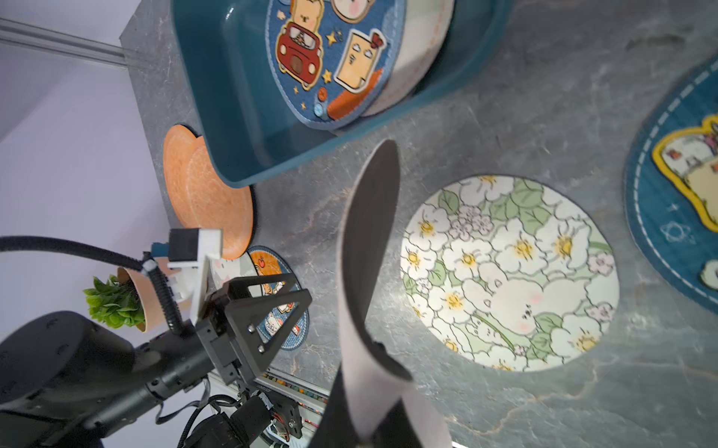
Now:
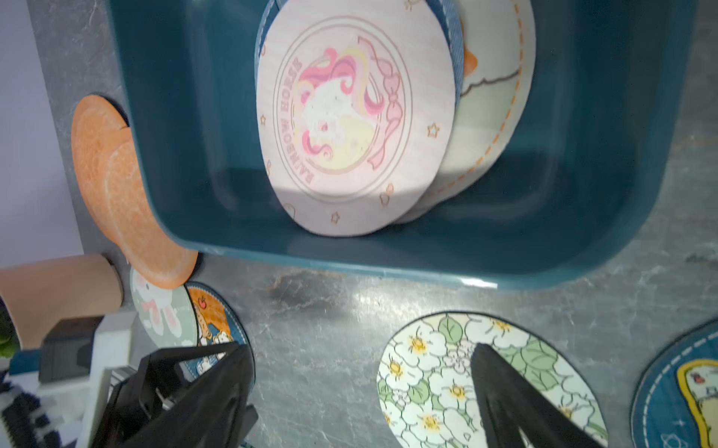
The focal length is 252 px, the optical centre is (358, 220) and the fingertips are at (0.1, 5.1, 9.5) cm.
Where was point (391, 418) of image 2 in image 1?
[420, 310]
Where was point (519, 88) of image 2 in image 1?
out of view
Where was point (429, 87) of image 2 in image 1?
out of view
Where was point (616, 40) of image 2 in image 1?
out of view
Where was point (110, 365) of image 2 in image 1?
[209, 254]
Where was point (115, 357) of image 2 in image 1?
[211, 247]
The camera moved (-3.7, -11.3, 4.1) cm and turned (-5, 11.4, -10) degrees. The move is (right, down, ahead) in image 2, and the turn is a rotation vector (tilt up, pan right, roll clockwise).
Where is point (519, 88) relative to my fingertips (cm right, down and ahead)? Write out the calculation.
Same point in image 1: out of view, so can't triangulate
Depth by eye ~ 15.7 cm
Right of the camera ~ 10.0 cm
Down from the camera ~ -7.7 cm
From the fingertips = (right, down, depth) - fingertips = (10.0, -7.7, 15.7) - (0.1, 5.1, 9.5) = (9.9, -12.8, 6.2) cm
Is that point where the fingertips would close? no
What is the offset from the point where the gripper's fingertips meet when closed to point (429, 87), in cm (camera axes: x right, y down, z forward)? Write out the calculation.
Same point in image 1: out of view, so can't triangulate
Depth by eye ~ 16.3 cm
Right of the camera ~ 4.6 cm
Down from the camera ~ -8.0 cm
From the fingertips = (right, down, depth) - fingertips = (4.6, -8.0, 16.3) - (0.1, 5.1, 9.5) = (4.5, -13.1, 6.8) cm
Is that point where the fingertips would close? no
